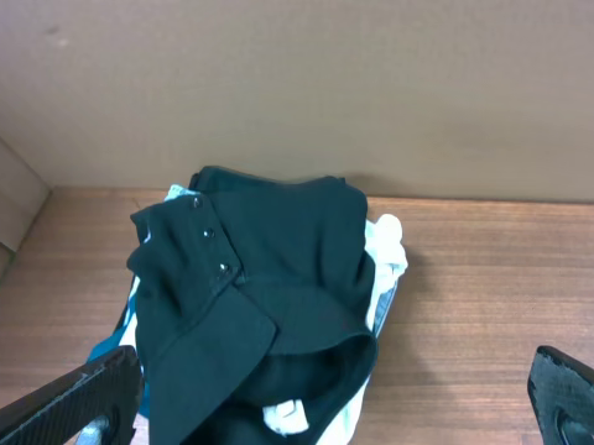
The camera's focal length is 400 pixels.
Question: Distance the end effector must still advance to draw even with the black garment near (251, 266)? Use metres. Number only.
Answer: 0.203

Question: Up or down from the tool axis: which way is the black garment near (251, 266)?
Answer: down

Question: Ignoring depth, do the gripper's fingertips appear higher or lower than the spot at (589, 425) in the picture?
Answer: Higher

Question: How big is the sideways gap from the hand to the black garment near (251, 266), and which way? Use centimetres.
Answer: 6.9 left

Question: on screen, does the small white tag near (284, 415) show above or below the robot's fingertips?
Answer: Below

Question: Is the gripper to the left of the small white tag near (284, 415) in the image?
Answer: No

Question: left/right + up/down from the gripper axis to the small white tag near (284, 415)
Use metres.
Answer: 0.039 left, 0.186 down

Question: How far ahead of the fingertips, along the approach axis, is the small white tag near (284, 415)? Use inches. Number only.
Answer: 5.2

